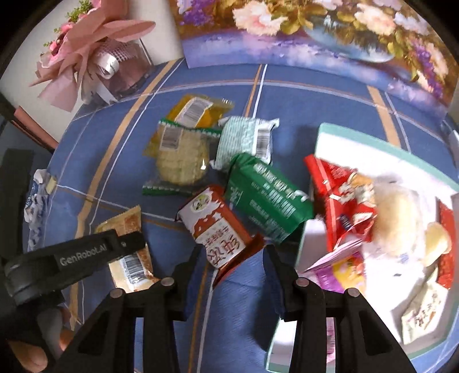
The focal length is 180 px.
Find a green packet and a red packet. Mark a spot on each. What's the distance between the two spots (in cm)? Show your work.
Green packet: pixel (264, 195), depth ≈ 12.7 cm
Red packet: pixel (341, 195), depth ≈ 10.9 cm
Gap in the image plane ≈ 5.5 cm
Depth gap = 12.7 - 10.9 = 1.8 cm
Distance = √(gap in the image plane² + depth gap²) = √(5.5² + 1.8²) = 5.8 cm
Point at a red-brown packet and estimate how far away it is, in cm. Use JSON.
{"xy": [218, 229], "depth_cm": 14.0}
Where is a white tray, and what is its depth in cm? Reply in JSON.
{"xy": [330, 138], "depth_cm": 15.8}
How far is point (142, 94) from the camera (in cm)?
28.4
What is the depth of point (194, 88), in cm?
24.9
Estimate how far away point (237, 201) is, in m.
0.15
